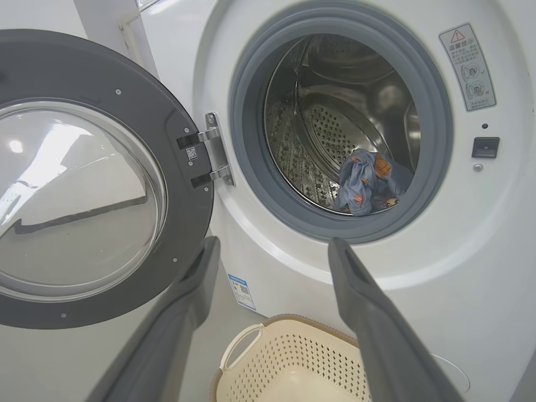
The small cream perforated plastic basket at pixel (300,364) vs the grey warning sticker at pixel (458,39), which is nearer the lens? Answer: The grey warning sticker is nearer the lens.
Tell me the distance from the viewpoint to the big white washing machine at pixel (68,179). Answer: The camera is 14.0 inches from the big white washing machine at pixel (68,179).
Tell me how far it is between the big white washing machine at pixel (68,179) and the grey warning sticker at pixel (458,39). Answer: About 18.3 inches apart.
